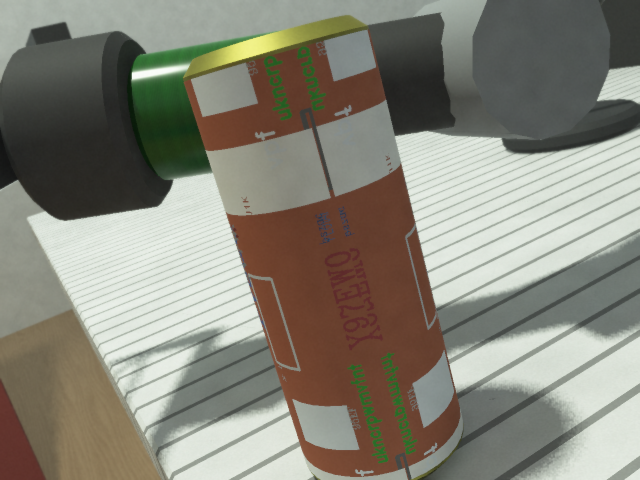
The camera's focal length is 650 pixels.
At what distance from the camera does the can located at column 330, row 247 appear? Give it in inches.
It's 6.6 in away.
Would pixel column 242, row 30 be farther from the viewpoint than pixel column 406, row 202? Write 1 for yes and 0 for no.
1
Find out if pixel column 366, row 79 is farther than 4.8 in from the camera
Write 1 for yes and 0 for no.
1
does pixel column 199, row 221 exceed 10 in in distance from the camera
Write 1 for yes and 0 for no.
1
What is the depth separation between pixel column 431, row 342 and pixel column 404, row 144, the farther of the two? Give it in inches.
23.5 in behind.
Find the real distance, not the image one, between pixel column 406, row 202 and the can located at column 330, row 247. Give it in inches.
About 1.1 in apart.
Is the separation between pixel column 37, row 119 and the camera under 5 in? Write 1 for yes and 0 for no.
0
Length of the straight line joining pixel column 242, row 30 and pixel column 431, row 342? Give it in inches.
Looks like 142.9 in.
